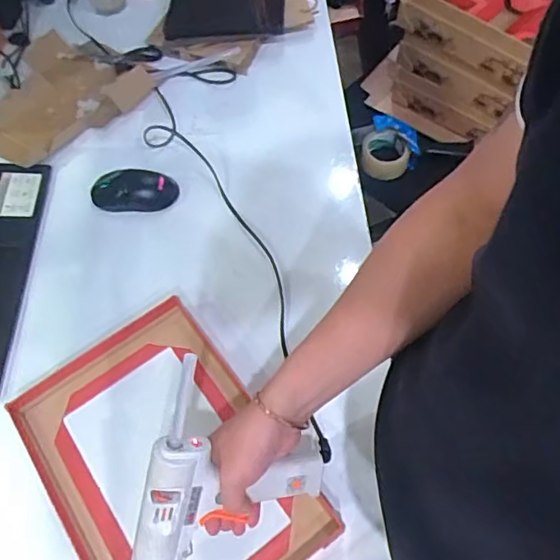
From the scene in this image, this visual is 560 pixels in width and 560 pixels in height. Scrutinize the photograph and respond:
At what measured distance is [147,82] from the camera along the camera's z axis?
2.849ft

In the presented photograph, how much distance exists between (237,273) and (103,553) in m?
0.35

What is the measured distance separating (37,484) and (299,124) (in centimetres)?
60.9

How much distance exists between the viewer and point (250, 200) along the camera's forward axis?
76.3 centimetres

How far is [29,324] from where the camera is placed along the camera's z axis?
67.0cm

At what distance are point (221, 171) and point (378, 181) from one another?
1.453 ft

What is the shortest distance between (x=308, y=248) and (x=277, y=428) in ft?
1.08

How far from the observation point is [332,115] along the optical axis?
881 mm

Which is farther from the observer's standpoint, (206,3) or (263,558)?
(206,3)

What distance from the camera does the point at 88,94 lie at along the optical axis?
88.6cm

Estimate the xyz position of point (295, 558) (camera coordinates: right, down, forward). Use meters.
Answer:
(0.015, 0.278, 0.544)

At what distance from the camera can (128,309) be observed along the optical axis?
687mm

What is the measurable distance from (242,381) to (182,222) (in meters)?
0.25

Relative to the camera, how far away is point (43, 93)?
0.87m

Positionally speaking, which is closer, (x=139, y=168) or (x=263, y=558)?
(x=263, y=558)

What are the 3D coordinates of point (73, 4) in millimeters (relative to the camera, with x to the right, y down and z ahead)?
(-365, -487, 964)

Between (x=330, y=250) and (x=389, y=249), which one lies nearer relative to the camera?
(x=389, y=249)

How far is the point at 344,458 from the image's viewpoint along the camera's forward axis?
585mm

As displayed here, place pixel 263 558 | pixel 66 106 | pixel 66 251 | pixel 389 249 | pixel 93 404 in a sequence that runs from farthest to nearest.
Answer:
pixel 66 106 → pixel 66 251 → pixel 93 404 → pixel 263 558 → pixel 389 249

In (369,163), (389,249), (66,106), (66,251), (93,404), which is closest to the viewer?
(389,249)

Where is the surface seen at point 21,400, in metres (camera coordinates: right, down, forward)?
(-0.294, 0.137, 0.621)

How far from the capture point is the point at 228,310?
686 millimetres

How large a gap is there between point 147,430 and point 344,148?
500 millimetres
